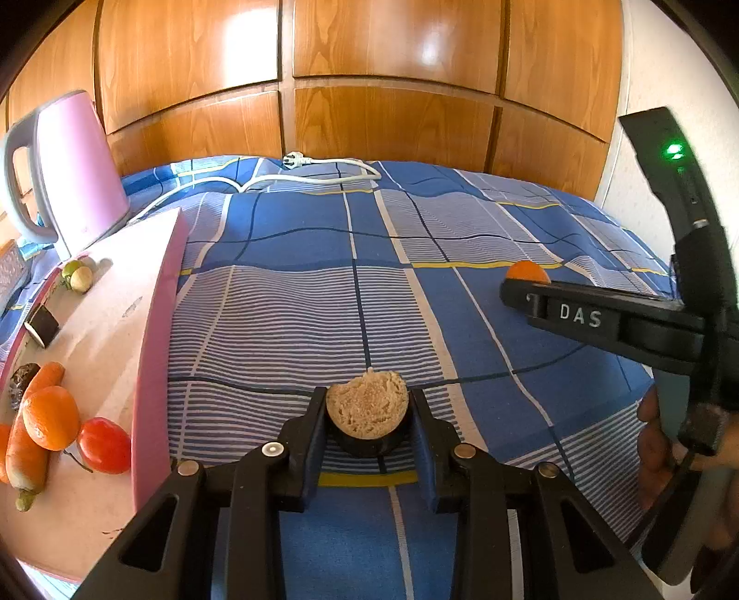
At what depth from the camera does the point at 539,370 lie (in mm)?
141

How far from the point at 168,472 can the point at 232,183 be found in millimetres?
403

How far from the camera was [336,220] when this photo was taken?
0.263 metres

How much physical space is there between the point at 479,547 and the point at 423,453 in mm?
41

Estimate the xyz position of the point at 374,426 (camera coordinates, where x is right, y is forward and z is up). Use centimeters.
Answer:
(0.3, 9.8, -3.8)

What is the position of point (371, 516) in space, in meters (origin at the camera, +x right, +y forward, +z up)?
(0.002, 0.089, -0.074)

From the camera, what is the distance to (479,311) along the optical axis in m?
0.179

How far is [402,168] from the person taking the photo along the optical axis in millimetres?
407

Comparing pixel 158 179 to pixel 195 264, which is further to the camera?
pixel 158 179

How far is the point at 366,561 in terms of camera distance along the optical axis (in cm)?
7.5

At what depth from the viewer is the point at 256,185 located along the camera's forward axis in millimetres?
293

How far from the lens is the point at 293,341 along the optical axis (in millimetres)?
153

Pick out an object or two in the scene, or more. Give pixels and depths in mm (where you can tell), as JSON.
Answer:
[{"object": "white cord", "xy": [314, 180]}, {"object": "blue checked cloth", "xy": [324, 277], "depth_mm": 199}, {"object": "orange", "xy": [528, 270], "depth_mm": 177}, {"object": "pink-edged tray", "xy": [160, 333], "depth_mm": 126}, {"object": "pink kettle", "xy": [69, 171]}, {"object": "tomato", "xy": [105, 446]}]

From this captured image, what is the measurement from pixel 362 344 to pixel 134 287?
0.197m

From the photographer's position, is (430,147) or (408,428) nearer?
(408,428)

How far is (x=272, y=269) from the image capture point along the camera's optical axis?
0.205 metres

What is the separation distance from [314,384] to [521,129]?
606mm

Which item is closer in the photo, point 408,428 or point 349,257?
point 408,428
